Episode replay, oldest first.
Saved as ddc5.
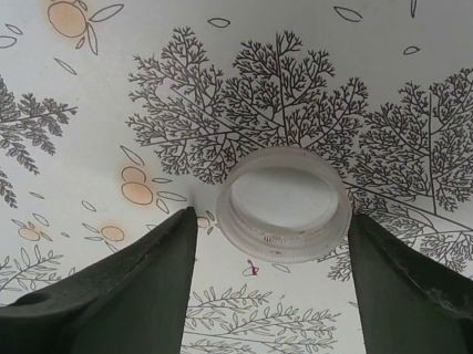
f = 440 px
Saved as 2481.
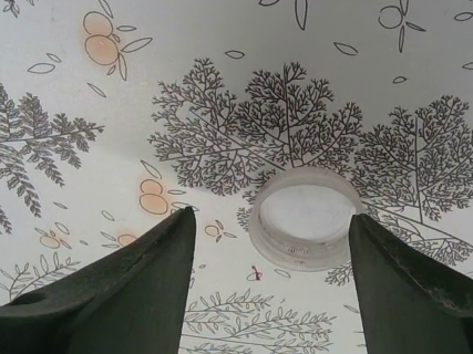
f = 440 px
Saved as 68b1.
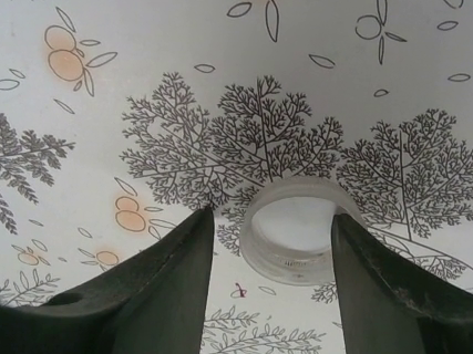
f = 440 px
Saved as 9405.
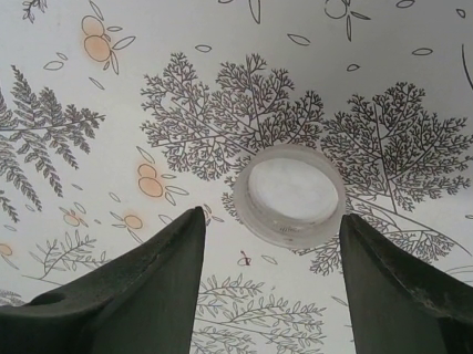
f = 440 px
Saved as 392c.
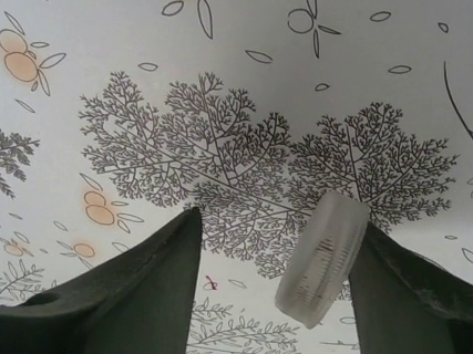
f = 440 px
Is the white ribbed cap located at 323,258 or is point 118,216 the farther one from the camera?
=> point 118,216
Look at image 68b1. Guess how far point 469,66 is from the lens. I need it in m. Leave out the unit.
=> 0.112
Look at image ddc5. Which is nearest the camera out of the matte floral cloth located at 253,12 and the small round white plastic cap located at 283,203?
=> matte floral cloth
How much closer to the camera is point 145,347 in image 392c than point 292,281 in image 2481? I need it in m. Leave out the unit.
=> 0.093
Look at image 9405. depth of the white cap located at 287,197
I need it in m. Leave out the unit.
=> 0.171
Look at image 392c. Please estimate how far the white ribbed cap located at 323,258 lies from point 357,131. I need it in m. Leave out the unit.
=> 0.039
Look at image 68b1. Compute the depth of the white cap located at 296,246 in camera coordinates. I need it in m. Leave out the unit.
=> 0.159
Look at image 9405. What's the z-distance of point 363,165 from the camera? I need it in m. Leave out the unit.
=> 0.153
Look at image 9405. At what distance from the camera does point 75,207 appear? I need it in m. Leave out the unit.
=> 0.210
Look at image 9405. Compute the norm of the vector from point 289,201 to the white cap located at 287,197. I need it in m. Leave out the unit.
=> 0.002
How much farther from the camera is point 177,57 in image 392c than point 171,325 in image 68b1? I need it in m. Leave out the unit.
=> 0.032
